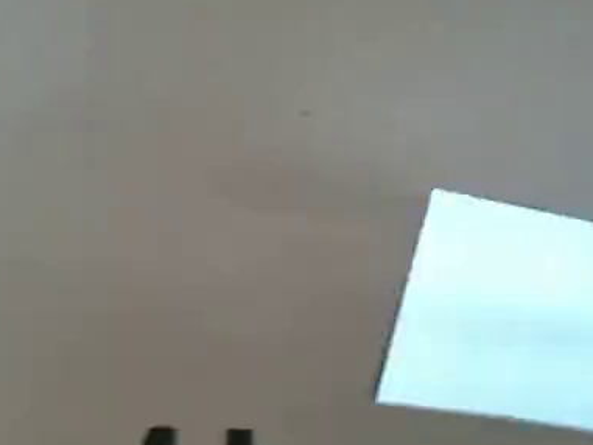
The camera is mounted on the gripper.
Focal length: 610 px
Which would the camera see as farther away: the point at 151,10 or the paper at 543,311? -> The paper at 543,311
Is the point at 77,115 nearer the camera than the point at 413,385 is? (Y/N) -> Y
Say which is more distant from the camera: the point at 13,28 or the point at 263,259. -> The point at 263,259
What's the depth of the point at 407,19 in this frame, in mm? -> About 532 mm
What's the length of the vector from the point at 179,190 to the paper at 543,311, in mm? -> About 370 mm
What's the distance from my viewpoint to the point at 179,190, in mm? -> About 516 mm
